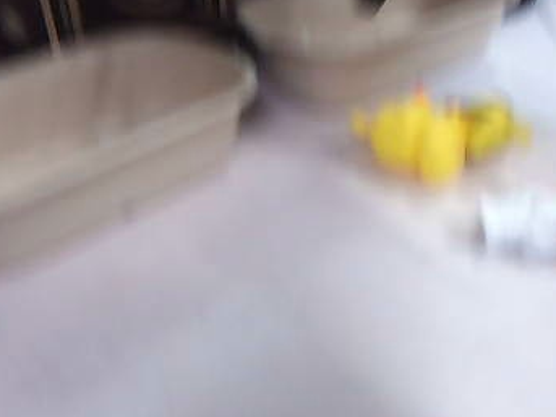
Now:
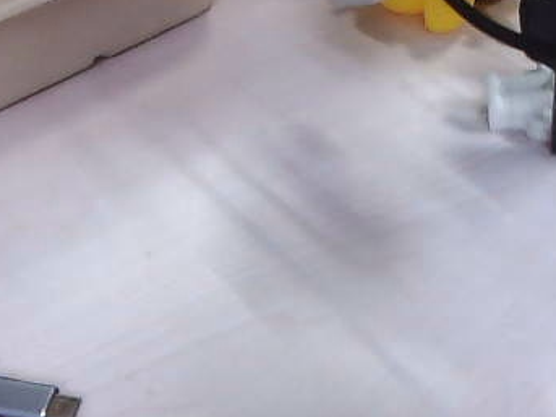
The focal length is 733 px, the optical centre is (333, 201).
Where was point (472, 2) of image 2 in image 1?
[462, 160]
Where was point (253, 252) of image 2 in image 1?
[268, 390]
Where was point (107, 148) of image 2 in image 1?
[133, 293]
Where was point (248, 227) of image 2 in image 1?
[264, 367]
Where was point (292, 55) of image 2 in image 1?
[302, 204]
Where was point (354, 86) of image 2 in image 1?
[359, 231]
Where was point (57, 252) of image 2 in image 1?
[86, 393]
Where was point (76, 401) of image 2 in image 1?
out of view
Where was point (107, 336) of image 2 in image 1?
out of view
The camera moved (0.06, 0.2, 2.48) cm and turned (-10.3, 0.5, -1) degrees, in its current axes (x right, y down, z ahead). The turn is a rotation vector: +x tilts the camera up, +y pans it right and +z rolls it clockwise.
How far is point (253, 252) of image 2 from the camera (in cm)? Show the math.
Same point in image 1: (268, 390)
Lens distortion: small
Corrected for the turn = (268, 390) rotated by (10.3, -0.5, 1) degrees = (261, 253)
Parallax in x = 261 - 253 = 8 px, too small to triangulate
Estimated depth ≈ 24.6 cm
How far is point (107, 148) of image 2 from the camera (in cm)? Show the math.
Same point in image 1: (133, 293)
Lens distortion: small
Corrected for the turn = (133, 293) rotated by (10.3, -0.5, 1) degrees = (127, 157)
Parallax in x = 127 - 107 = 20 px
Pixels from centre = 127 - 333 = -206 px
Depth = (focal length × move right - pixels from centre × move ahead) / parallax = (733 × 0.06 - (-206) × 2.48) / 20 = (43.98 - (-510.88)) / 20 = 554.86 / 20 = 27.7 cm
